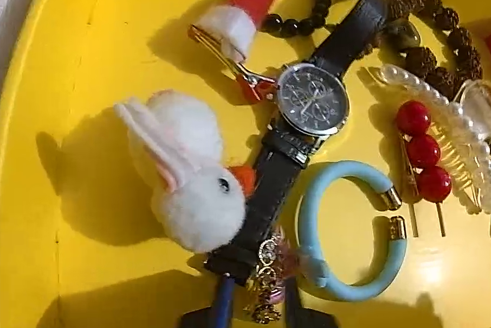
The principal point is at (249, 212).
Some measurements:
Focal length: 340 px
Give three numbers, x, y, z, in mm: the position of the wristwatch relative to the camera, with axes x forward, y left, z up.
(146, -26, 49)

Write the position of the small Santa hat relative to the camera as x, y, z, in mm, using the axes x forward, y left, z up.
(128, 8, 77)

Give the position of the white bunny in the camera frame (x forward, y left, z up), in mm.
(93, 23, 19)

